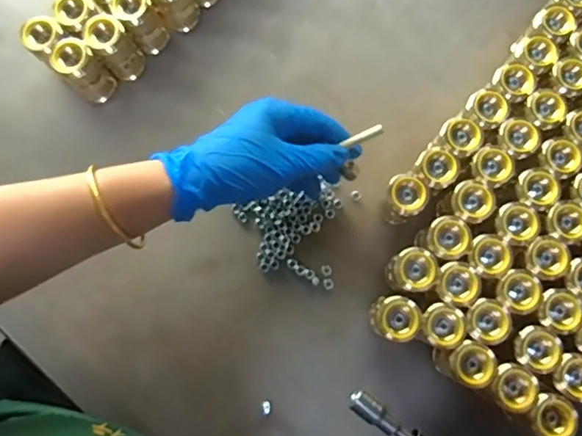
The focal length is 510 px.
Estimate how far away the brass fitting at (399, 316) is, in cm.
38.7
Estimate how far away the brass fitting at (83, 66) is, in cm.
43.3
